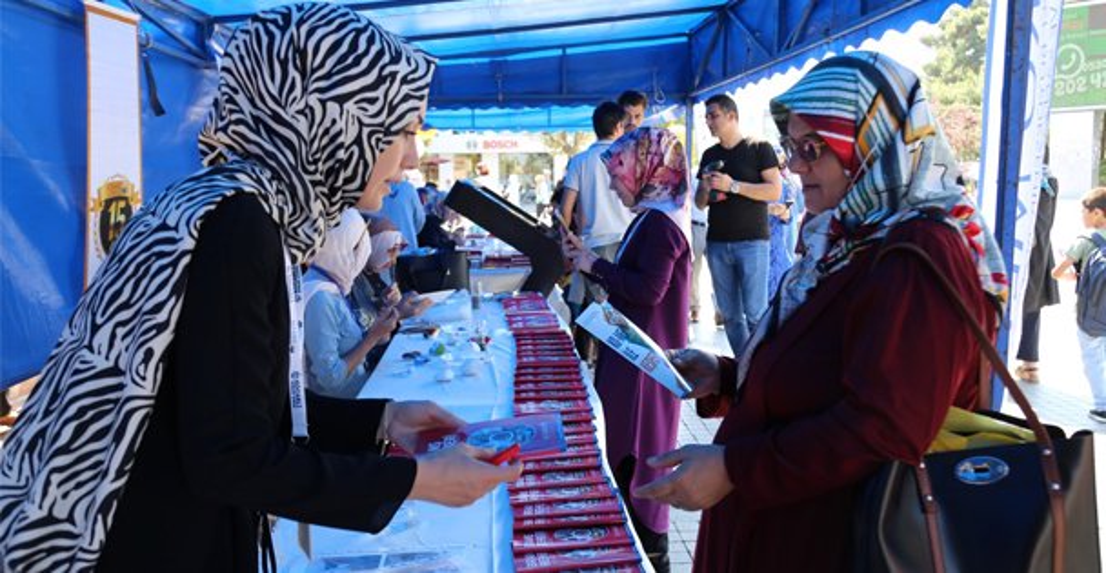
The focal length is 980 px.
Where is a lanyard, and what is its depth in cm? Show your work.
Location: (295, 350)
Edge pixels: (286, 248), (299, 441)
Apparent span = sqrt((299 - 286)**2 + (441 - 248)**2) = 193 px
True span ~ 27.4 cm
Depth = focal length * true span / apparent span = 980 * 27.4 / 193 = 139.1 cm
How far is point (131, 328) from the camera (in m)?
1.19
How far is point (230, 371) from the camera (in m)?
1.18
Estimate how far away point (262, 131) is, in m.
1.33
